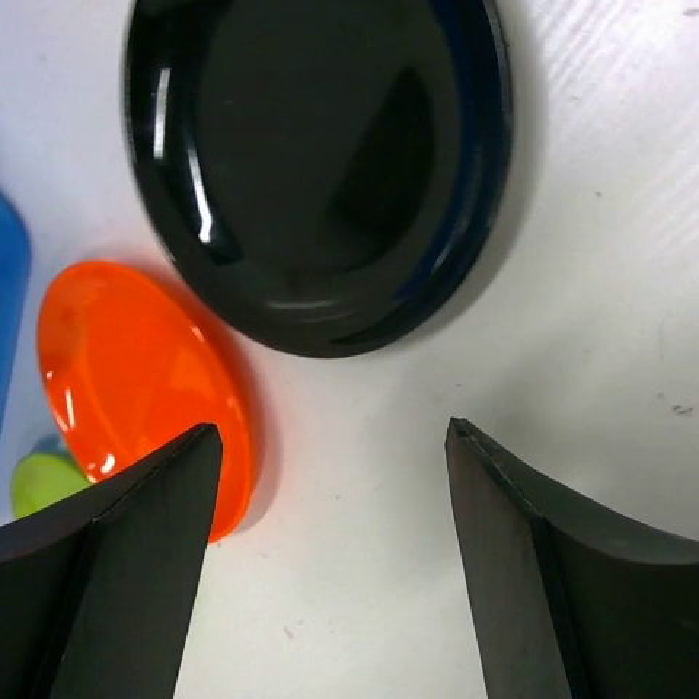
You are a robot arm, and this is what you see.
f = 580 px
- How far apart are the jaw tips and the black plate at [322, 141]?
- 97 millimetres.
- The orange plate at [134, 374] sits on which side of the fingers, left or right?
- Left.
- What's the along-axis gap between the gripper tips and the orange plate at [134, 374]?
- 95 millimetres.
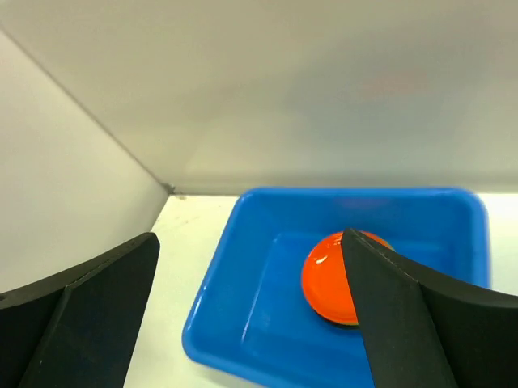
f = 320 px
- How far apart are the jaw tips and the orange plate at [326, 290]?
- 401 millimetres.
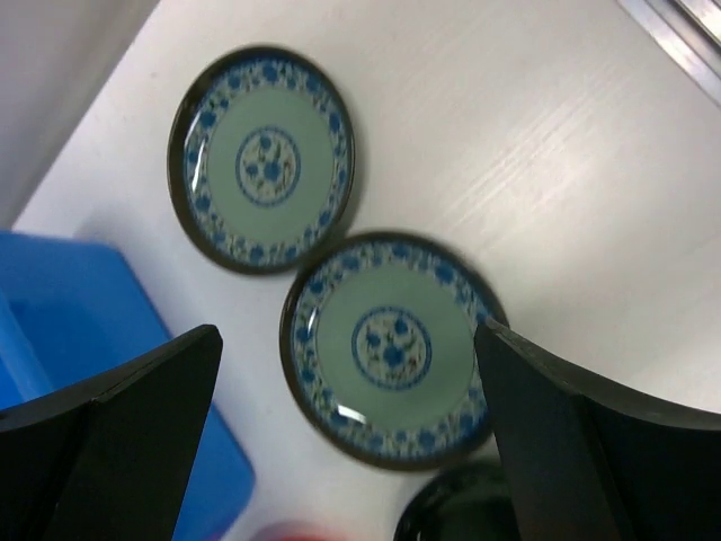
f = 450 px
- How far apart are the jaw tips and the blue-grey plate at [381, 318]?
- 135 millimetres.
